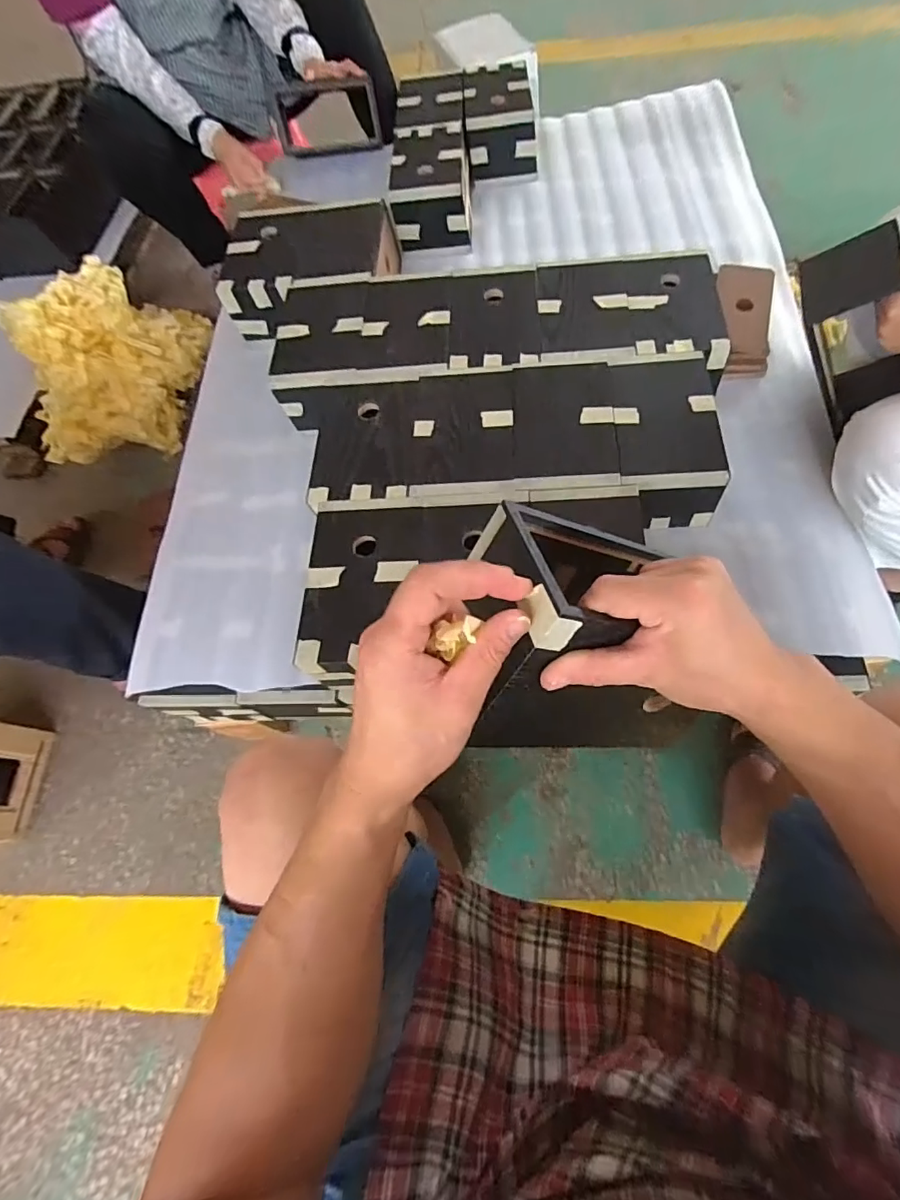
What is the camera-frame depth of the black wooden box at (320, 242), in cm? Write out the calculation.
Edges: (223, 259), (399, 250)
Actual span across the view: about 32.4 cm
Span in pixels = sqrt((399 - 223)^2 + (259 - 250)^2) = 176 px
Focal length: about 520 px
Depth = focal length * actual span / span in pixels = 520 * 32.4 / 176 = 95.7 cm
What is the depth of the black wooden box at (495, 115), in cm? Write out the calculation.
Edges: (496, 67), (505, 178)
Actual span across the view: about 24.0 cm
Span in pixels = sqrt((505 - 496)^2 + (178 - 67)^2) = 111 px
Depth = focal length * actual span / span in pixels = 520 * 24.0 / 111 = 112.4 cm
